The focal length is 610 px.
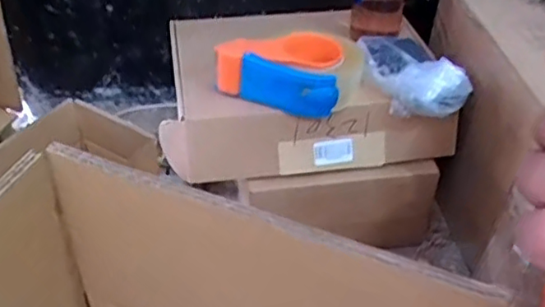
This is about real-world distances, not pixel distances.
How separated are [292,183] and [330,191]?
0.051 m

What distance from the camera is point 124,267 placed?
29.8cm

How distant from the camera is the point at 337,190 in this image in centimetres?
79.1

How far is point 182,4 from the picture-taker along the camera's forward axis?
92.5 centimetres

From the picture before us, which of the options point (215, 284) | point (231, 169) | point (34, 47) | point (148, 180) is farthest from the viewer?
point (34, 47)

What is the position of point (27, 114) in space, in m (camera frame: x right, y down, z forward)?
(-0.399, -0.063, 0.995)

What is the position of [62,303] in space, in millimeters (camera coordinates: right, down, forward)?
(-104, 74, 302)

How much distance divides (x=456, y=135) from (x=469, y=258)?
18.8cm

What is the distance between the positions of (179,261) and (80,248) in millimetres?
59

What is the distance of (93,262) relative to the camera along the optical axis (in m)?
0.306

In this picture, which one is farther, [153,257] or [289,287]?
[153,257]

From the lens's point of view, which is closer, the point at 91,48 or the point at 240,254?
the point at 240,254

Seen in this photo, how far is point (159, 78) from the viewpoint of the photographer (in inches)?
39.62

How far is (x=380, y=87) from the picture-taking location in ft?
2.574

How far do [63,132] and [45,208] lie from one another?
513mm

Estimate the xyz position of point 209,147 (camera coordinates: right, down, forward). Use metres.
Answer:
(-0.078, -0.007, 0.751)

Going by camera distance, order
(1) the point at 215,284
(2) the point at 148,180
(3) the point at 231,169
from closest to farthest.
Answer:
(2) the point at 148,180, (1) the point at 215,284, (3) the point at 231,169

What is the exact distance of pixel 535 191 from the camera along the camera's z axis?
0.232 m

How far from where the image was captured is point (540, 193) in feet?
0.755

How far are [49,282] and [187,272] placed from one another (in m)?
0.067

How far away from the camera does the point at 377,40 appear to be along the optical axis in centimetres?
86.6

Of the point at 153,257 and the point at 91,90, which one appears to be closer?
the point at 153,257

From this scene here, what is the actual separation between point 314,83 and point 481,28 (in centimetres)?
23.9
